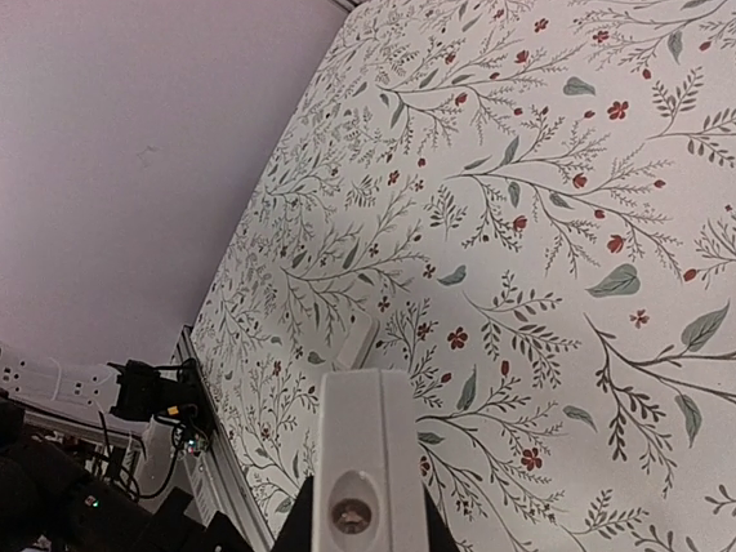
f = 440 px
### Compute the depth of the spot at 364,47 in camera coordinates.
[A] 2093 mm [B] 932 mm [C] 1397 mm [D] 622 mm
[D] 622 mm

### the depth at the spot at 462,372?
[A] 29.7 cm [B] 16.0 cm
[A] 29.7 cm

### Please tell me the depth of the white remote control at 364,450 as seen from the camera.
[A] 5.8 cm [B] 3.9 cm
[A] 5.8 cm

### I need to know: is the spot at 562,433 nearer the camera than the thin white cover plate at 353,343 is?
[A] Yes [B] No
[A] Yes

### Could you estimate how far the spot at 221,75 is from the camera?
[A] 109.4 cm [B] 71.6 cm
[B] 71.6 cm

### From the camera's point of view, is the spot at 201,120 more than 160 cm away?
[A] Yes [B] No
[B] No

